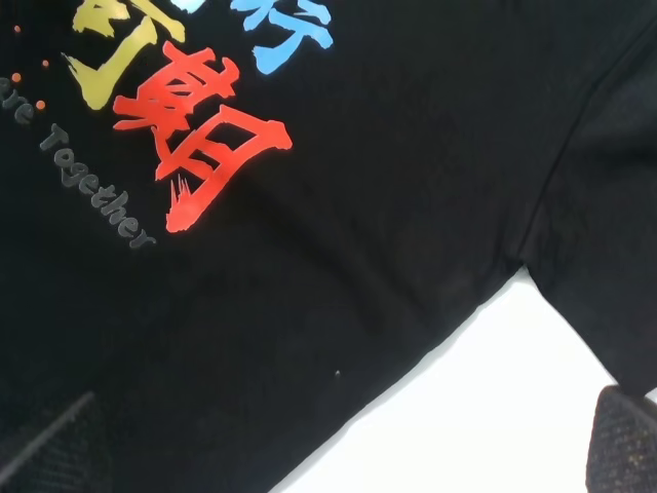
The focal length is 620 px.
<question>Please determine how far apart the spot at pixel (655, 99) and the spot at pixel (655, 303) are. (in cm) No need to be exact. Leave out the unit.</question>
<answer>9</answer>
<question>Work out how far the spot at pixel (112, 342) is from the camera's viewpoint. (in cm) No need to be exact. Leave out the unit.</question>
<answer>27</answer>
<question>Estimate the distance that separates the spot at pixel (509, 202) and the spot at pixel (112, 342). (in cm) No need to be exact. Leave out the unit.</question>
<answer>18</answer>
